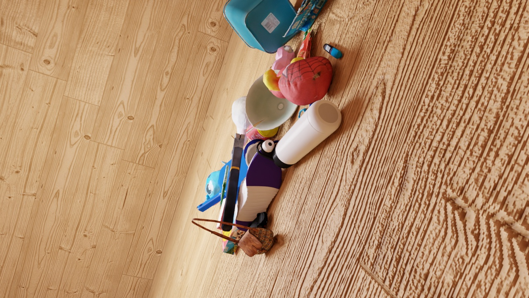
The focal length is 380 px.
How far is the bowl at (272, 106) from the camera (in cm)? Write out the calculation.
Edges: (249, 88), (287, 120)
Real span across the view ~ 13.9 cm
Span in pixels = sqrt((287 - 249)**2 + (120 - 88)**2) = 50 px
Distance from the camera = focal length * real span / span in pixels = 380 * 13.9 / 50 = 105.6 cm
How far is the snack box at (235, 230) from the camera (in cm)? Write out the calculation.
Edges: (236, 203), (230, 254)
Real span across the view ~ 15.9 cm
Span in pixels = sqrt((236 - 230)**2 + (254 - 203)**2) = 51 px
Distance from the camera = focal length * real span / span in pixels = 380 * 15.9 / 51 = 118.5 cm
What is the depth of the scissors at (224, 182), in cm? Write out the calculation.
Edges: (227, 165), (221, 204)
Real span across the view ~ 11.3 cm
Span in pixels = sqrt((227 - 221)**2 + (204 - 165)**2) = 39 px
Distance from the camera = focal length * real span / span in pixels = 380 * 11.3 / 39 = 110.1 cm
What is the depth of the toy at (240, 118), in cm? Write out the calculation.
Edges: (239, 98), (244, 135)
Real span across the view ~ 13.4 cm
Span in pixels = sqrt((244 - 239)**2 + (135 - 98)**2) = 37 px
Distance from the camera = focal length * real span / span in pixels = 380 * 13.4 / 37 = 137.6 cm
